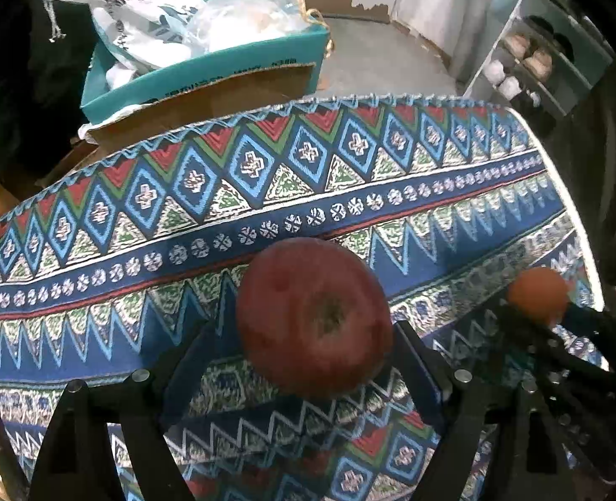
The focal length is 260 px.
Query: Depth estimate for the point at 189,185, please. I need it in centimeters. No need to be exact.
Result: 14 cm.
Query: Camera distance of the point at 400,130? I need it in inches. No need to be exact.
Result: 7 in.
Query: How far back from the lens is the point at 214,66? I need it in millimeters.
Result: 244 mm.
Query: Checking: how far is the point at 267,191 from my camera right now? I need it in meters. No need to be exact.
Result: 0.15 m.
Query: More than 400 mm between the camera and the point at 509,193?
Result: No.
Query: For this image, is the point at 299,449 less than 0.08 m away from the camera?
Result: No.
